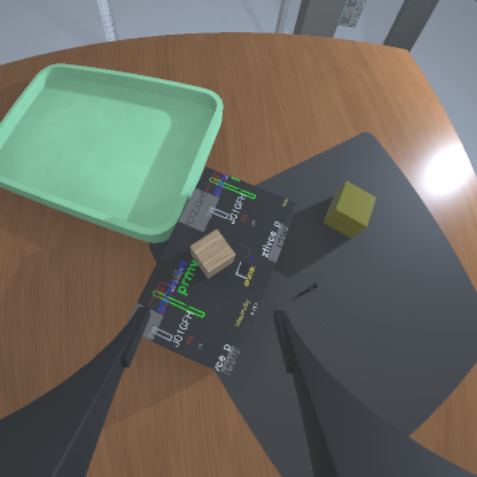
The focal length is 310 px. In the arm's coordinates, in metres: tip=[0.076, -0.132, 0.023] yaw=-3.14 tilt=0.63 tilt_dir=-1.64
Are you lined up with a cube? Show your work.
Cube: pixel (212, 253)
Spot straight below the gripper: (208, 322)
Gap right in the picture: about 0.001 m
Gap up in the picture: about 0.042 m
Picture right, in the arm's axes = (cos(yaw), sin(yaw)) = (cos(-3.14), sin(-3.14)) = (-1.000, -0.002)
Picture up, in the arm's axes = (-sin(yaw), cos(yaw)) = (0.002, -1.000)
Move = gap right * picture right + gap up * picture up = 0.001 * (-1.000, -0.002) + 0.042 * (0.002, -1.000) = (-0.001, -0.042) m
Target = tip + move = (0.076, -0.132) + (-0.001, -0.042) = (0.075, -0.174) m
Distance to move = sqrt((-0.001)^2 + (-0.042)^2) = 0.042 m
Lined up (within 0.02 m)? 0.042 >= 0.02, so no
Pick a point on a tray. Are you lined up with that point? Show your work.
Tray: pixel (106, 146)
Spot straight below the gripper: (208, 322)
Gap right in the picture: about -0.115 m
Gap up in the picture: about 0.175 m
Picture right, in the arm's axes = (cos(yaw), sin(yaw)) = (cos(-3.14), sin(-3.14)) = (-1.000, -0.002)
Picture up, in the arm's axes = (-sin(yaw), cos(yaw)) = (0.002, -1.000)
Move = gap right * picture right + gap up * picture up = -0.115 * (-1.000, -0.002) + 0.175 * (0.002, -1.000) = (0.115, -0.175) m
Target = tip + move = (0.076, -0.132) + (0.115, -0.175) = (0.191, -0.307) m
Distance to move = sqrt(0.115^2 + (-0.175)^2) = 0.209 m
Lined up (within 0.02 m)? 0.209 >= 0.02, so no
